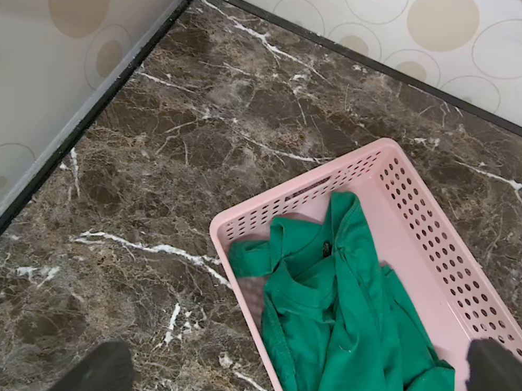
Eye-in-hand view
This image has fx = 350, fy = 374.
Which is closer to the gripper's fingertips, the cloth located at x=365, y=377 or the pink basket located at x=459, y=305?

the cloth

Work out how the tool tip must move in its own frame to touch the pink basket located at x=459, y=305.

20.4 cm to the right, 26.5 cm down, 25.3 cm forward

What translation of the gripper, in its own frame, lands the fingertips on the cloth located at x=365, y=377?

6.8 cm to the right, 25.4 cm down, 16.0 cm forward

